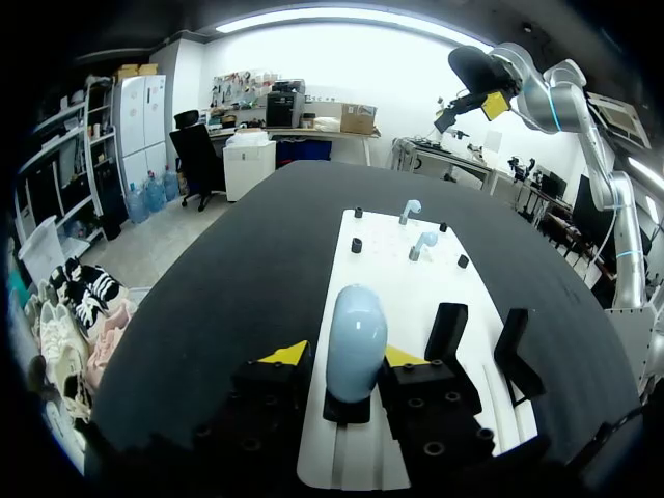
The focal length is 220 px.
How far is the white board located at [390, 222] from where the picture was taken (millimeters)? Around 282 millimeters
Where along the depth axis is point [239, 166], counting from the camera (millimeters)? Around 1793 millimeters
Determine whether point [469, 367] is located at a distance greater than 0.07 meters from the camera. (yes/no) Yes
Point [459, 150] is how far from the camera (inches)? Around 86.9 inches
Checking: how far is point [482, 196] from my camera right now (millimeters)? Around 551 millimeters
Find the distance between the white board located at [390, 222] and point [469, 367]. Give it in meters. Around 0.205 meters
